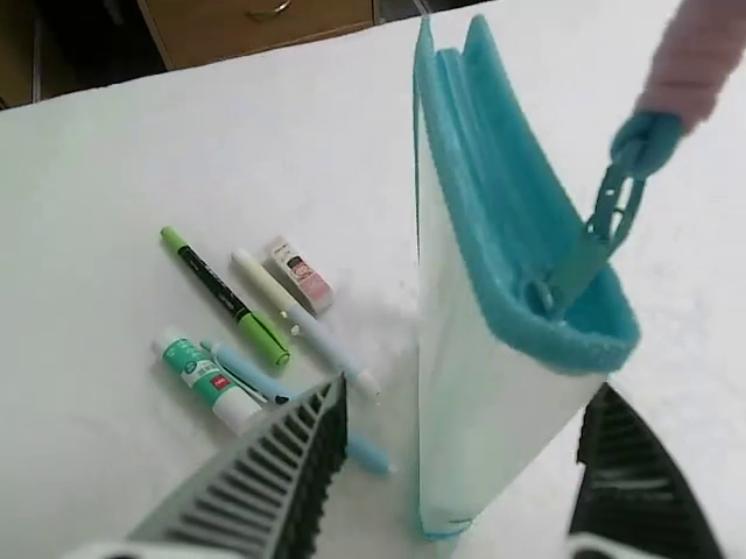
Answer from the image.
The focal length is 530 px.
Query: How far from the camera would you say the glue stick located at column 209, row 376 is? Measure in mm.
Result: ~281 mm.
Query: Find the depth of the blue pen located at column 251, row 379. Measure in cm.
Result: ~29.0 cm.
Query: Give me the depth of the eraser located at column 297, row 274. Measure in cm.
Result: ~31.2 cm.
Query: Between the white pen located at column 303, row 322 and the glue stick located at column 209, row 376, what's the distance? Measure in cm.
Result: ~5.9 cm.
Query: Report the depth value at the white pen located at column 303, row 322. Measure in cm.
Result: ~30.4 cm.
